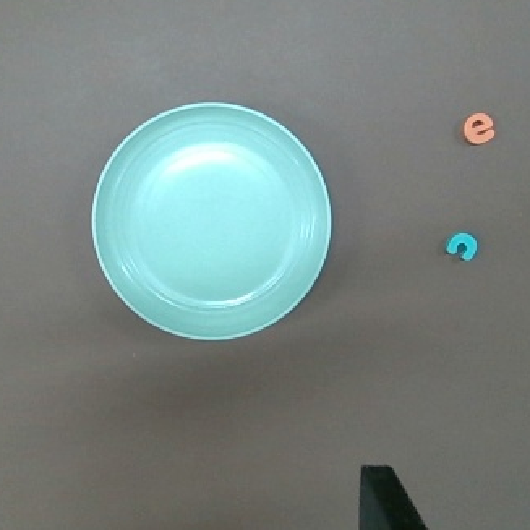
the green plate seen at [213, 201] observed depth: 0.536 m
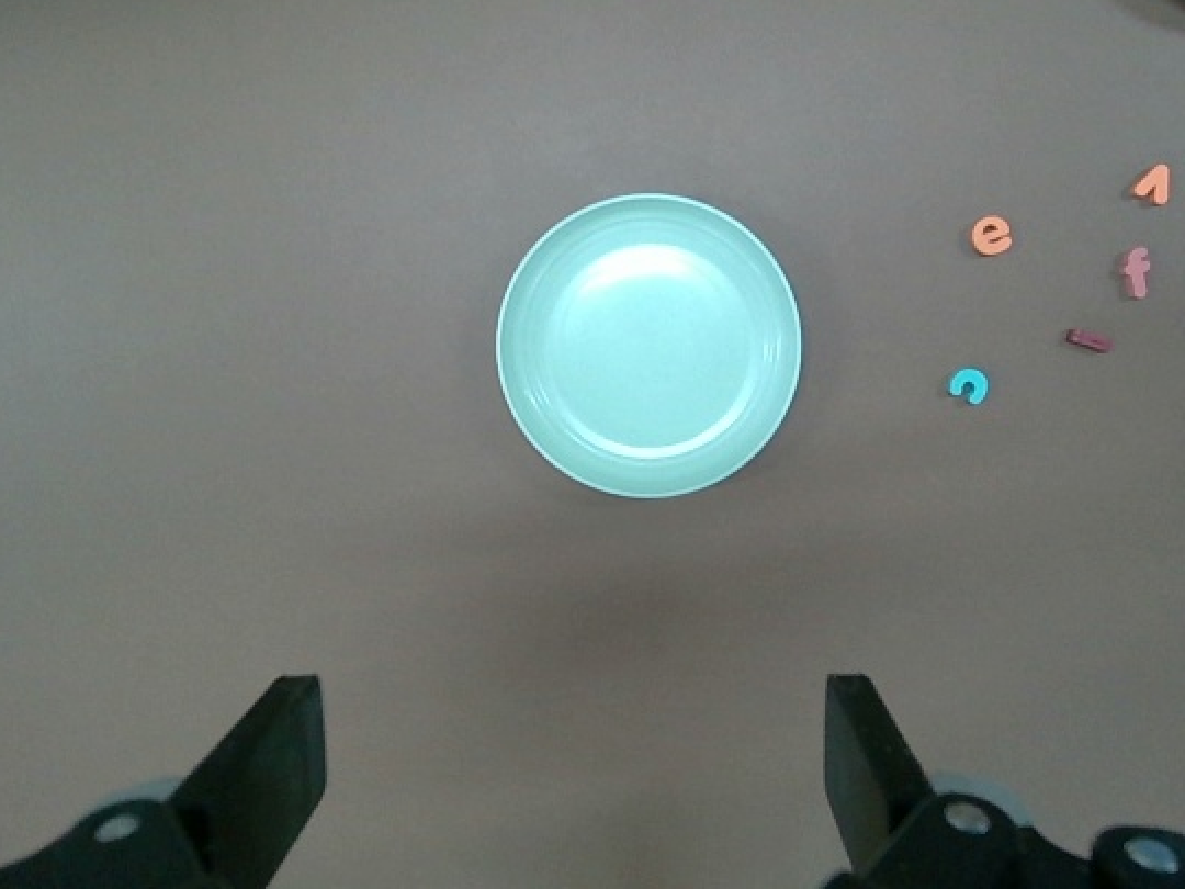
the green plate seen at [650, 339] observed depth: 0.569 m
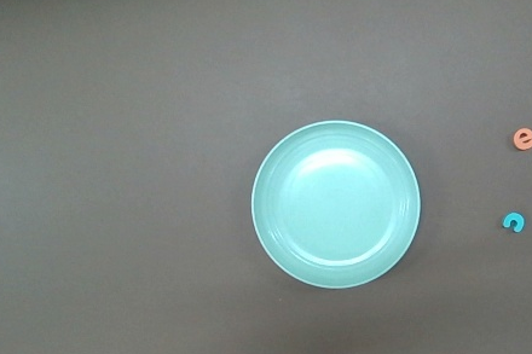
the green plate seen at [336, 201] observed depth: 0.567 m
